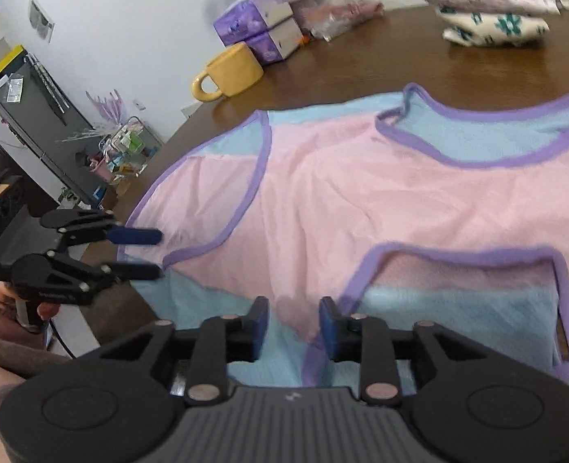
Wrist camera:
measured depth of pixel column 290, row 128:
0.34 m
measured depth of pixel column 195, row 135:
0.51 m
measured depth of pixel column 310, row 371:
0.16 m
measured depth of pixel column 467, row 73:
0.26 m
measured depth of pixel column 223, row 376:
0.06 m
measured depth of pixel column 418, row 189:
0.20 m
